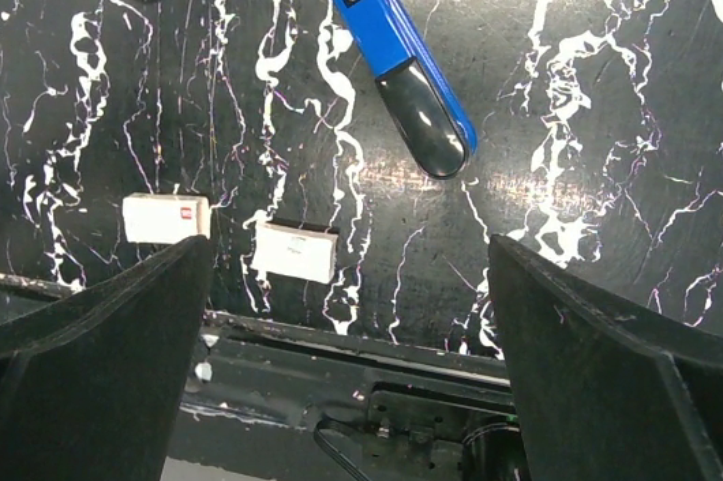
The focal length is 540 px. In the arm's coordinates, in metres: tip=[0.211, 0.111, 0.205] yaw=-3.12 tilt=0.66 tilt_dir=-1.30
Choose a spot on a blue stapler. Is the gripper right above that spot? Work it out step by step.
Blue stapler: at (435, 127)
Going straight down, the gripper lands at: (407, 139)
Gap right in the picture ~ 0.018 m
Gap up in the picture ~ 0.017 m
Picture right, in the arm's axes = (cos(yaw), sin(yaw)) = (cos(-3.12), sin(-3.12)) = (-1.000, -0.022)
Picture up, in the arm's axes = (-sin(yaw), cos(yaw)) = (0.022, -1.000)
Move = gap right * picture right + gap up * picture up = 0.018 * (-1.000, -0.022) + 0.017 * (0.022, -1.000) = (-0.018, -0.017) m
New position = tip + move = (0.211, 0.111) + (-0.018, -0.017) = (0.193, 0.094) m
Length of the move = sqrt((-0.018)**2 + (-0.017)**2) = 0.025 m
Lined up (within 0.02 m)? 0.025 >= 0.02, so no
